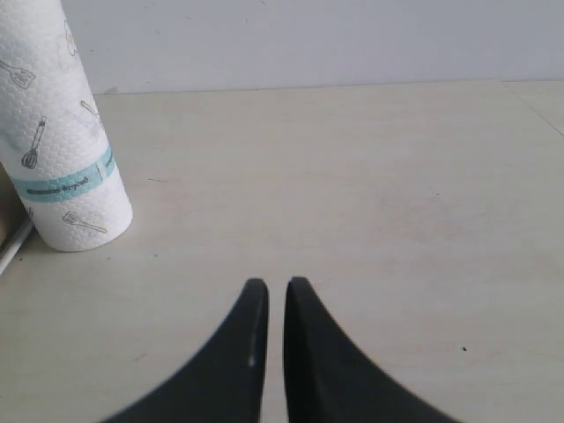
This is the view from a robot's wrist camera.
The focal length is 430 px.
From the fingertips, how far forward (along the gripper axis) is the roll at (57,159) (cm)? The forward offset of the roll at (57,159) from the gripper's fingertips along the approach axis is 22.0 centimetres.
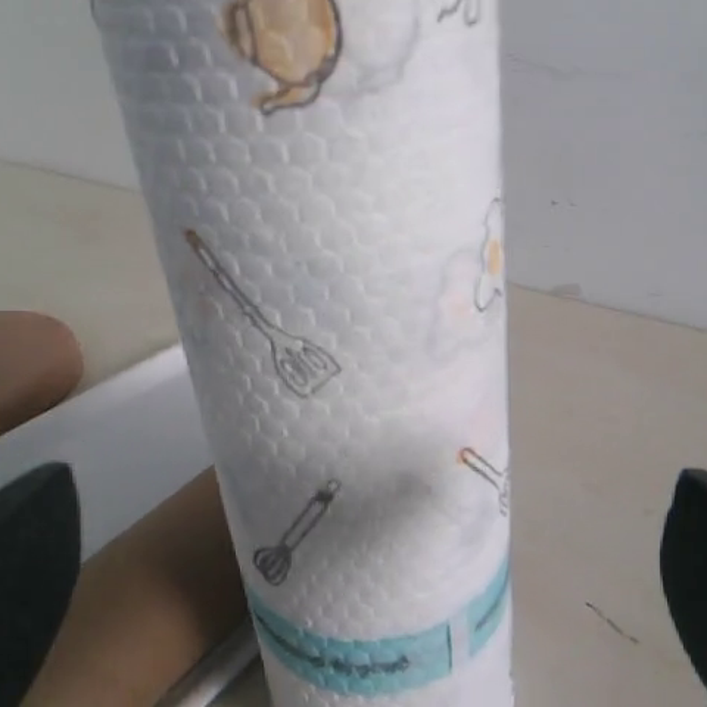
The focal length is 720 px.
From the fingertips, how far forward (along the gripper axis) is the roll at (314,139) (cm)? The forward offset of the roll at (314,139) from the gripper's fingertips along the approach axis is 2.5 centimetres.
